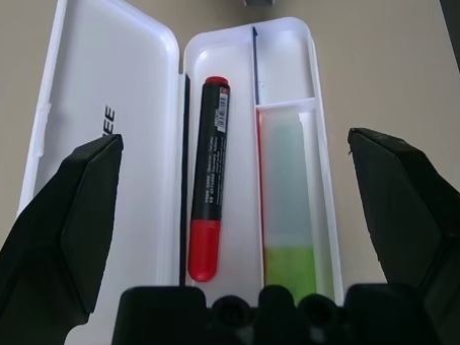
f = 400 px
How long is the red-and-black marker pen at (214, 107) physically (mm)?
125 mm

Before I do anything, I need to know how wide the red-and-black marker pen at (214, 107) is. In mm, please.
17 mm

what is distance between the red-and-black marker pen at (214, 107) and the case at (112, 79)
In mm, please.
64 mm

